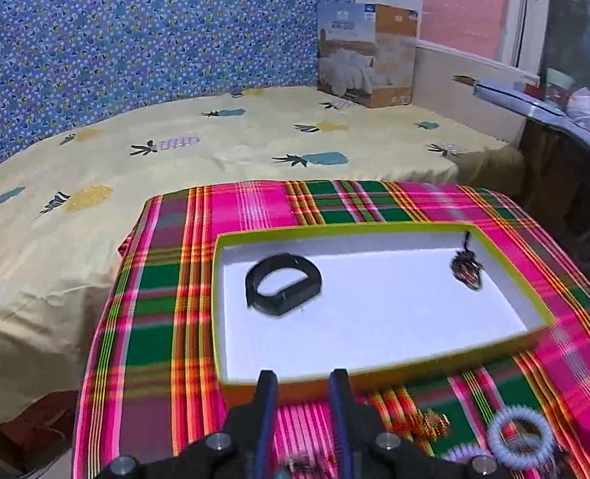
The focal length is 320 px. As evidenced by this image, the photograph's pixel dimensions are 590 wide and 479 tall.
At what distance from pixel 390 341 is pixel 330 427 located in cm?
8.5

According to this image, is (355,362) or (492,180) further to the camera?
(492,180)

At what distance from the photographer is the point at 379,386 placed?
0.188 meters

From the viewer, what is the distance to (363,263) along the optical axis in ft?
0.992

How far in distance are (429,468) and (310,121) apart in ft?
3.545

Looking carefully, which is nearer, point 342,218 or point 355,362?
point 355,362

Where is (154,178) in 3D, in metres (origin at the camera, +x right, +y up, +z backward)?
(-0.297, 0.140, -0.633)

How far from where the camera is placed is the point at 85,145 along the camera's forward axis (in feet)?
2.844

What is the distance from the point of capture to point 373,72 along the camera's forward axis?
4.123ft

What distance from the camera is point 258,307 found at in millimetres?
244

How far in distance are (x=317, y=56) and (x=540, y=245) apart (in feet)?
4.904

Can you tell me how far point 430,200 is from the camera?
43.1 centimetres

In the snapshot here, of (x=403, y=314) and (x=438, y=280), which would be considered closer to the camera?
(x=403, y=314)

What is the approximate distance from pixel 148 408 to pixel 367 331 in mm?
169

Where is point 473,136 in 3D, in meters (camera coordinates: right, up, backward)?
(0.705, 0.445, -1.101)

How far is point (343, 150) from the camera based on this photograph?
2.625 ft

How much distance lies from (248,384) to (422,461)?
4.68 inches

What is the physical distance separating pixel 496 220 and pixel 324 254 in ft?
0.944

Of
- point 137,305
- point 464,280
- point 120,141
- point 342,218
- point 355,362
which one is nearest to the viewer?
point 355,362

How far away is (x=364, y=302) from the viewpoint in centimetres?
26.0

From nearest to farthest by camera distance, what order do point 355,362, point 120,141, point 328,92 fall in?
point 355,362, point 120,141, point 328,92

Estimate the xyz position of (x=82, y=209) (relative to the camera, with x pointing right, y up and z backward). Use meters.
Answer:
(-0.415, 0.078, -0.529)

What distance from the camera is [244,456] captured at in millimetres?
64
